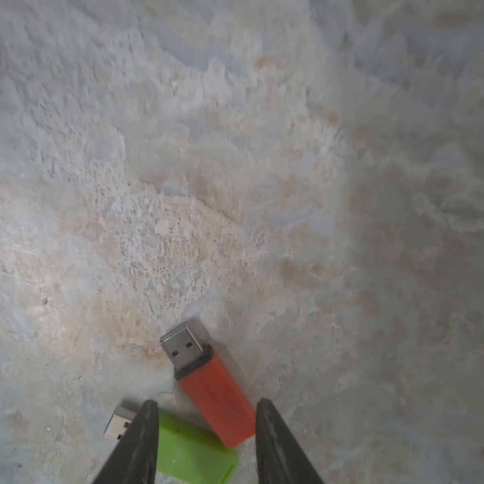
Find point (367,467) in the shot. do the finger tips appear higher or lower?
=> In the shot, the finger tips appear higher than point (367,467).
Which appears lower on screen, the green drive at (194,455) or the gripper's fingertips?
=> The green drive at (194,455) is lower in the image.
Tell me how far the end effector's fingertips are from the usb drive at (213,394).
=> I estimate 10 mm.
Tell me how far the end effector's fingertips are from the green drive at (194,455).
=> I estimate 30 mm.
